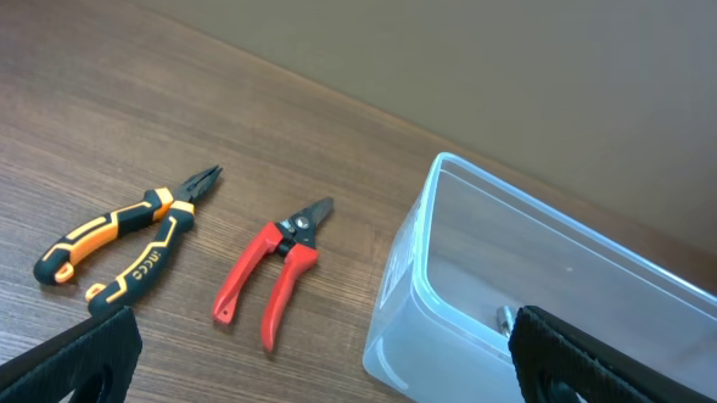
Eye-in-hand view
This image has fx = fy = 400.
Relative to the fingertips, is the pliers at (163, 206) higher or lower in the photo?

Higher.

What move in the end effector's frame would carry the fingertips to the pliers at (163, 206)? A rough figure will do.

Left by 0.12 m, then down by 0.07 m, then forward by 0.18 m.

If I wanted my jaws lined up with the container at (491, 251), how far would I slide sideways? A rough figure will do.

Right by 0.15 m.

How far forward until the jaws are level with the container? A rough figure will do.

0.23 m.

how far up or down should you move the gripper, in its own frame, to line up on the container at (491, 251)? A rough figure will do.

Down by 0.15 m.

